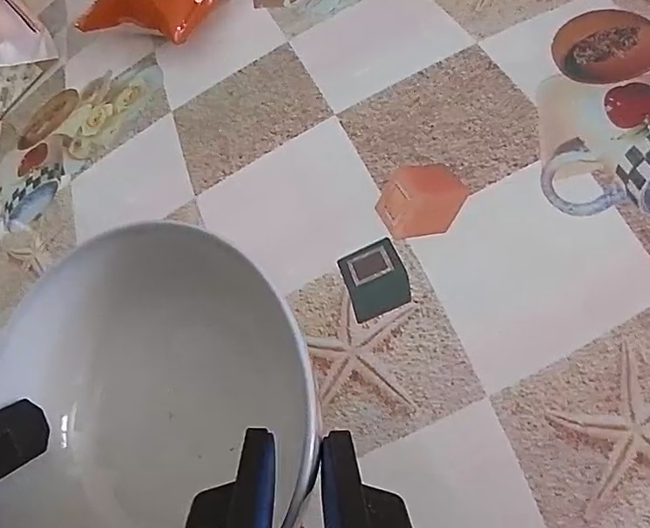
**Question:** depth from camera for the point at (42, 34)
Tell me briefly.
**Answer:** 31.2 centimeters or so.

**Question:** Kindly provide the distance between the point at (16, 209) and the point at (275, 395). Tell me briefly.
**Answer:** They're about 22.1 centimeters apart.

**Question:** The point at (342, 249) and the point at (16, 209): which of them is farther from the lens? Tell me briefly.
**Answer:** The point at (16, 209) lies farther out.

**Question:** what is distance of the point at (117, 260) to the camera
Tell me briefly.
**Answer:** It's about 15.3 centimeters away.

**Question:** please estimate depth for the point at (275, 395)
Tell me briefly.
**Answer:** About 13.6 centimeters from the camera.

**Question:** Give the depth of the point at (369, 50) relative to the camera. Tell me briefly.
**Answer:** 21.6 centimeters.

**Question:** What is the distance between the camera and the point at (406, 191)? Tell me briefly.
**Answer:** Around 18.2 centimeters.

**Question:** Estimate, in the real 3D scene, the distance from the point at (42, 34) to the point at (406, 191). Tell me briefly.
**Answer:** Around 29.2 centimeters, point to point.

